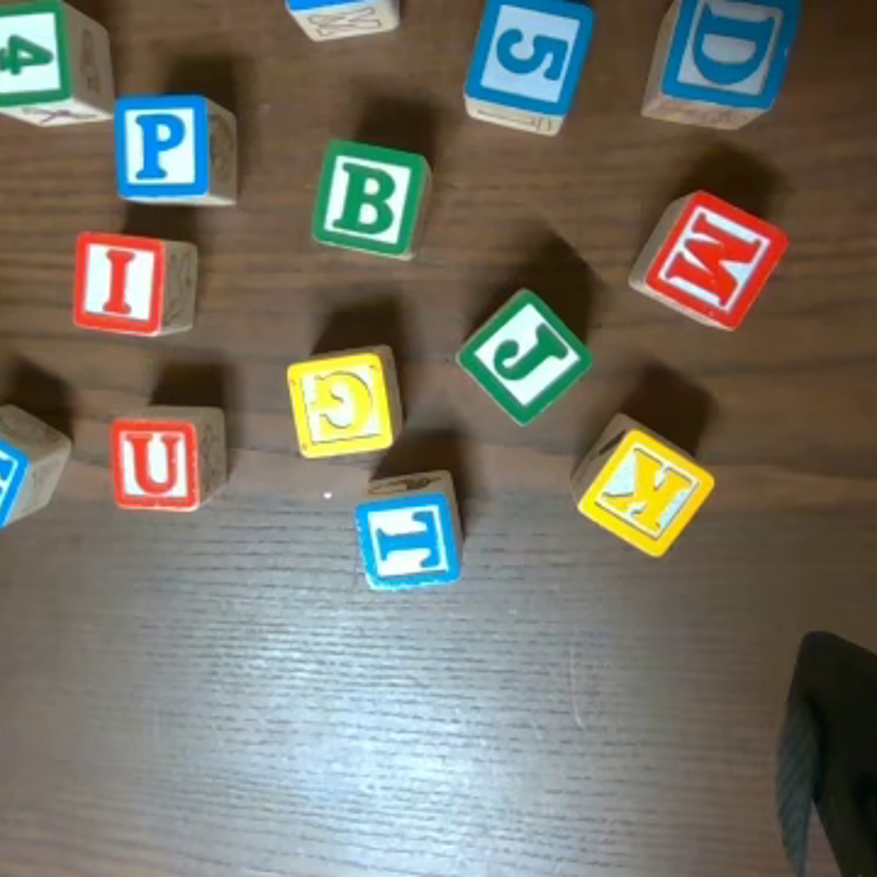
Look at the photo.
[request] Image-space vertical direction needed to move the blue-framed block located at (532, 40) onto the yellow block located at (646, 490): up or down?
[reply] down
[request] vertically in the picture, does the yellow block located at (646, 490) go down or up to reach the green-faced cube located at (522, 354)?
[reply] up
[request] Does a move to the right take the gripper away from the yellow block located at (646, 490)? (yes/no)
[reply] no
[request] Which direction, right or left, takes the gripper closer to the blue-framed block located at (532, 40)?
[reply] right
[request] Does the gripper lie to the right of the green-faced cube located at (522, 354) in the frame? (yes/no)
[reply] no
